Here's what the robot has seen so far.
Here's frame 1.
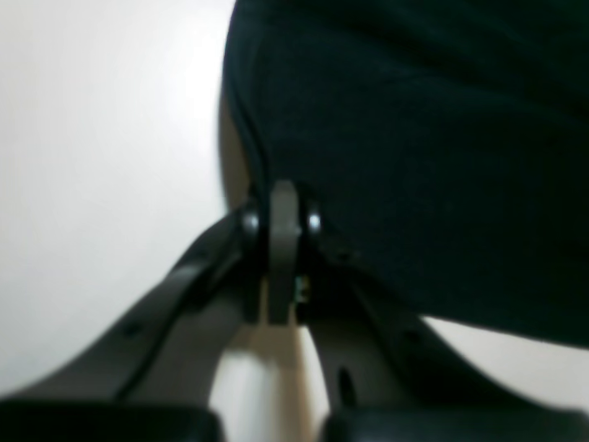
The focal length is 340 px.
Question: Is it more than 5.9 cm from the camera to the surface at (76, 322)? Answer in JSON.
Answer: {"estimate": true}

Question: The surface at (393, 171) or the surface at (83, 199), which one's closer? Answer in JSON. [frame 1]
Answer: {"estimate": "surface at (83, 199)"}

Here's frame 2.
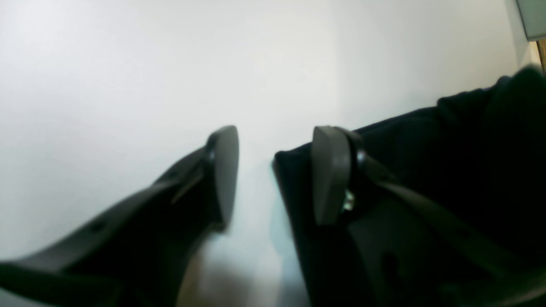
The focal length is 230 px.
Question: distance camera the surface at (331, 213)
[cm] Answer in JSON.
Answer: {"estimate_cm": 9.1}

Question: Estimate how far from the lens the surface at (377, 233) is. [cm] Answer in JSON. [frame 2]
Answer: {"estimate_cm": 7.9}

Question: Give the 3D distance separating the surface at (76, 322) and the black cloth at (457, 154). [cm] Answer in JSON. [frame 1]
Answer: {"estimate_cm": 17.3}

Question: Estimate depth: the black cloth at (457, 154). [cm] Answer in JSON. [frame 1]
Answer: {"estimate_cm": 16.3}

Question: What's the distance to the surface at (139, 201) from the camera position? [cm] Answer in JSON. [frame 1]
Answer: {"estimate_cm": 11.8}

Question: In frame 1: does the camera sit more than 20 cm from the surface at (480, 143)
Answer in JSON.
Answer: {"estimate": false}

